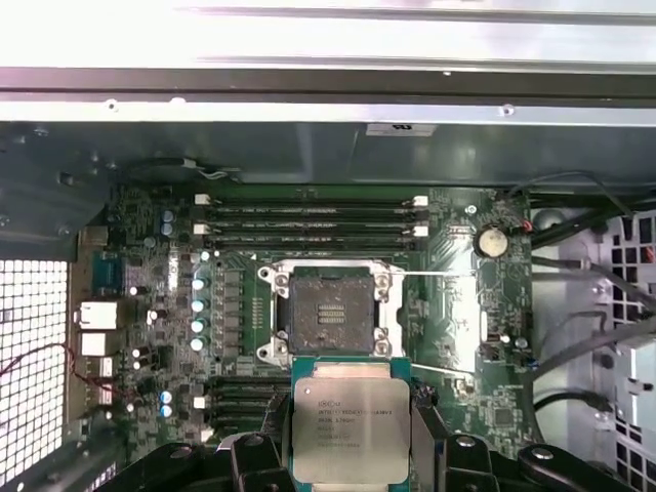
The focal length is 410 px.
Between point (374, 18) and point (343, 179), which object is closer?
point (343, 179)

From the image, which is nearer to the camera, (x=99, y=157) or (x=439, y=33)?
(x=99, y=157)

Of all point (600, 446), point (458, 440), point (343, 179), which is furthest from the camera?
point (600, 446)

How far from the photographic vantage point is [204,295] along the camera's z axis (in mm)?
288

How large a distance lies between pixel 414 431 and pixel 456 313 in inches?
6.42

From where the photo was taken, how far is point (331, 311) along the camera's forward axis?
0.28 m

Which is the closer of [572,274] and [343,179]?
[343,179]

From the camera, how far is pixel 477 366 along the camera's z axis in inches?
11.35

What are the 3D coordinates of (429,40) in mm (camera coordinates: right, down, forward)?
(80, -163, 311)

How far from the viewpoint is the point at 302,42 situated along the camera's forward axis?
31.1cm

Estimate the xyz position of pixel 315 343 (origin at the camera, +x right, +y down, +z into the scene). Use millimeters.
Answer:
(-8, 64, 284)

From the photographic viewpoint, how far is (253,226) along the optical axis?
0.29m

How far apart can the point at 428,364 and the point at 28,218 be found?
0.837ft

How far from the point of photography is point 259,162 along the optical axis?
9.59 inches

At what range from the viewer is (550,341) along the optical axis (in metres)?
0.30

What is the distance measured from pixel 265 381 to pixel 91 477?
117 millimetres

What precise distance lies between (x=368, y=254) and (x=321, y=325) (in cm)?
6.0

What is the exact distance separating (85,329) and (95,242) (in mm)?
56

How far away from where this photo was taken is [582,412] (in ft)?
0.99

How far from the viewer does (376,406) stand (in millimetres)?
149

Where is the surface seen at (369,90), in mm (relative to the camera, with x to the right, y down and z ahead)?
(15, -56, 141)

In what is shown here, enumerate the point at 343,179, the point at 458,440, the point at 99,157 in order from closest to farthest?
the point at 458,440 < the point at 99,157 < the point at 343,179

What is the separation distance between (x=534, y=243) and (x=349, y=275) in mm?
143
